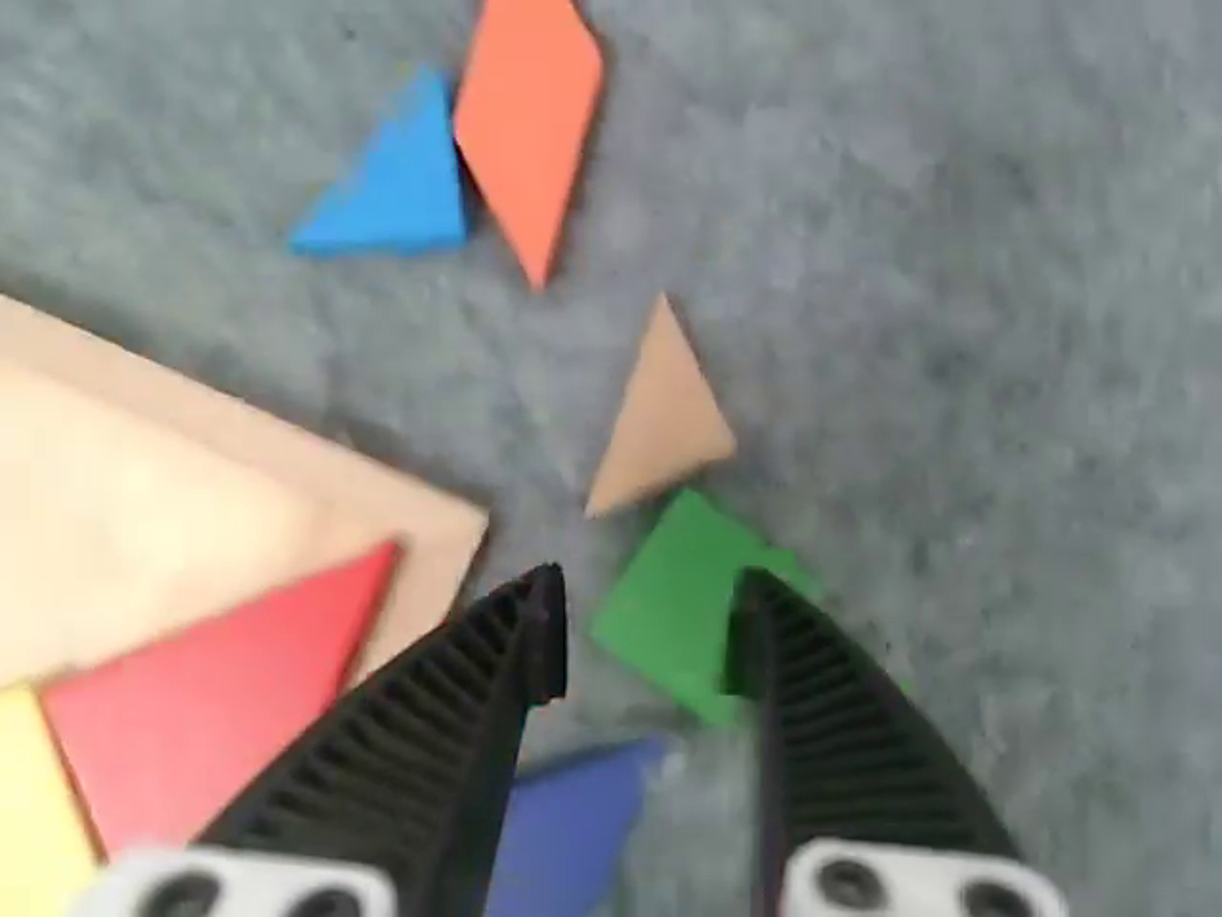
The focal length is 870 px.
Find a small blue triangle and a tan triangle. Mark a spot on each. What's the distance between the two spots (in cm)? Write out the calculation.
Small blue triangle: at (398, 184), depth ≈ 18.1 cm
Tan triangle: at (657, 417), depth ≈ 18.5 cm
Gap in the image plane ≈ 7.3 cm
Depth gap = 18.5 - 18.1 = 0.4 cm
Total distance = sqrt(gap in the image plane^2 + depth gap^2) = sqrt(7.3^2 + 0.4^2) = 7.3 cm
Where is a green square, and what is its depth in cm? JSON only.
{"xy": [674, 606], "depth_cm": 18.1}
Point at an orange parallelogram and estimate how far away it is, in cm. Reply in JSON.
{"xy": [527, 121], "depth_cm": 18.3}
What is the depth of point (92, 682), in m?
0.176
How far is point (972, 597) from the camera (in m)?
0.199
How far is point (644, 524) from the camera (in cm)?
19.1
